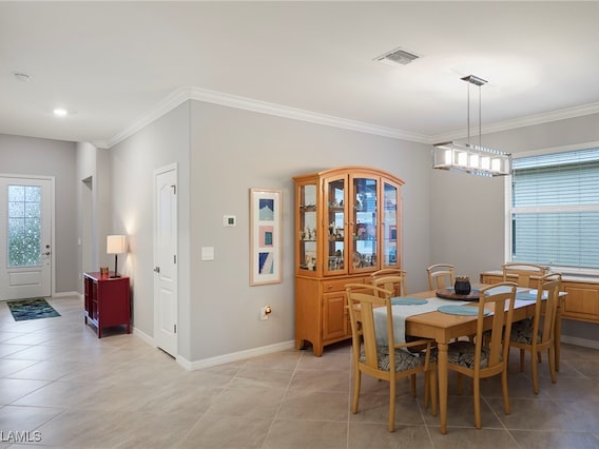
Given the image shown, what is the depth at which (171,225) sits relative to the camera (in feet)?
14.8

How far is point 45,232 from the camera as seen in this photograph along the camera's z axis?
8234mm

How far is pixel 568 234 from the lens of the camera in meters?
4.94

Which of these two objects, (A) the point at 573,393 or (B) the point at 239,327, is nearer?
(A) the point at 573,393

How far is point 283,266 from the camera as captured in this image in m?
4.71

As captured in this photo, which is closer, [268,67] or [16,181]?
[268,67]

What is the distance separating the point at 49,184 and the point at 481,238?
790cm

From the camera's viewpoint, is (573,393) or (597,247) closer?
(573,393)

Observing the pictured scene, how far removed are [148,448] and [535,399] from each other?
2907 millimetres

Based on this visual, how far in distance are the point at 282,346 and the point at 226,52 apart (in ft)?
10.1

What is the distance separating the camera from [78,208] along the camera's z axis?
8.29 meters

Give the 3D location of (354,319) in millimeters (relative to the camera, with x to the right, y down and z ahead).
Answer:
(407, 699, 3055)

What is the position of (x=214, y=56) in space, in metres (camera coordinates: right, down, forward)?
(-0.66, -1.31, 3.27)

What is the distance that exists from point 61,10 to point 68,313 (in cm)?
553

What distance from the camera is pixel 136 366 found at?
13.9 ft

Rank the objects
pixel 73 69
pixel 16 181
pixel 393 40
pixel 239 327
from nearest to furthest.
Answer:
pixel 393 40 → pixel 73 69 → pixel 239 327 → pixel 16 181

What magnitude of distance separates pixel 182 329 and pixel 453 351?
2559mm

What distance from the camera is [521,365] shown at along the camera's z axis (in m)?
3.92

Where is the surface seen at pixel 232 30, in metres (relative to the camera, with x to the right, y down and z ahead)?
(-0.45, -1.32, 2.83)

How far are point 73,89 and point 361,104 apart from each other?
291 cm

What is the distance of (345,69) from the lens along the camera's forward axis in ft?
11.6

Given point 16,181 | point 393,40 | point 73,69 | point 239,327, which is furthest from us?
point 16,181

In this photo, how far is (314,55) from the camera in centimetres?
324
